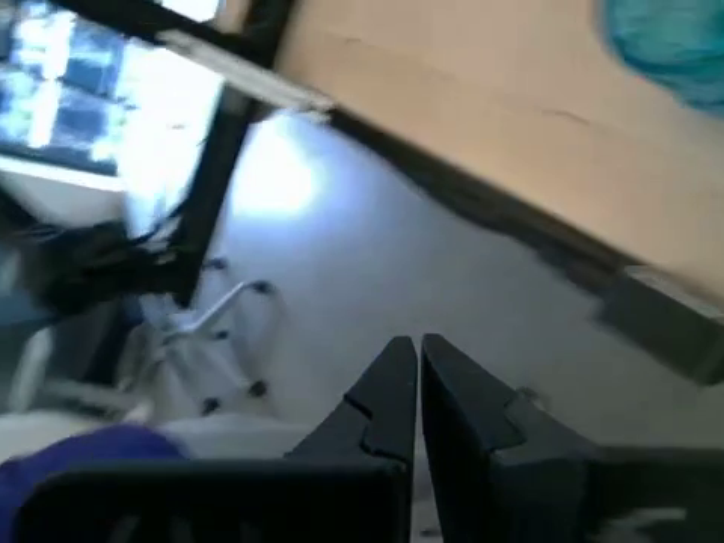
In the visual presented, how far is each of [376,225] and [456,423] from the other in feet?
4.765

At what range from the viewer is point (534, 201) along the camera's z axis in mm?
274

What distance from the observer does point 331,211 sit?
169.8cm

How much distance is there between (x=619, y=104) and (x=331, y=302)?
1451 millimetres

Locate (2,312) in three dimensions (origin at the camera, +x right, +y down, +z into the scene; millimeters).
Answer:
(-1703, 197, 2320)

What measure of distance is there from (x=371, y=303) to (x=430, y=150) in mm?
1183

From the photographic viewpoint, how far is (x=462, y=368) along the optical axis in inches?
3.35

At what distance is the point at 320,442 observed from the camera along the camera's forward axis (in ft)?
0.202

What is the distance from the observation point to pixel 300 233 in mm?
1828

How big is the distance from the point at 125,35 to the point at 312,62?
155mm

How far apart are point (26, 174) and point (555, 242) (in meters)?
3.613

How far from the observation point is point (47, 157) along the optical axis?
3.132 metres

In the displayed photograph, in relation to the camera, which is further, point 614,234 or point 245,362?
point 245,362

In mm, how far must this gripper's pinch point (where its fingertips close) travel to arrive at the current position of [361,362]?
1446

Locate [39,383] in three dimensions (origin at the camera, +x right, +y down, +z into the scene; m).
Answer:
(-0.924, 0.323, 1.406)

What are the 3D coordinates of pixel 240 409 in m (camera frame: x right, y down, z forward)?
(-0.507, 0.578, 2.054)

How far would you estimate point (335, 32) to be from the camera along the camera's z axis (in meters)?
0.424

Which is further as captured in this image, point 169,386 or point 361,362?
point 169,386

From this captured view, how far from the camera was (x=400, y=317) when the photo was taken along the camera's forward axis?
1404mm

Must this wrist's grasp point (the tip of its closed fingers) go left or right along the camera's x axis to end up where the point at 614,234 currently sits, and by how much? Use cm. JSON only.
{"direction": "right", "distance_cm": 11.4}

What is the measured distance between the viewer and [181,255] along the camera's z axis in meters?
0.563

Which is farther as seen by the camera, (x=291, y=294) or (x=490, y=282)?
(x=291, y=294)

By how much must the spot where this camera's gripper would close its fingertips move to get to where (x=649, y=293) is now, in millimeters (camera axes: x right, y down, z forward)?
(95, -11, 72)

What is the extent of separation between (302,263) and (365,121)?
4.730ft

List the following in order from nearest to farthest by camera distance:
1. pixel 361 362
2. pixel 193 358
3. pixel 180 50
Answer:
pixel 180 50
pixel 361 362
pixel 193 358

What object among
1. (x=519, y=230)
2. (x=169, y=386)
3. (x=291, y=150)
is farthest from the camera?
(x=169, y=386)

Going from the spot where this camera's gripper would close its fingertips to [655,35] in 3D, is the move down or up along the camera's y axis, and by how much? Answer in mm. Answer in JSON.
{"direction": "up", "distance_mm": 96}
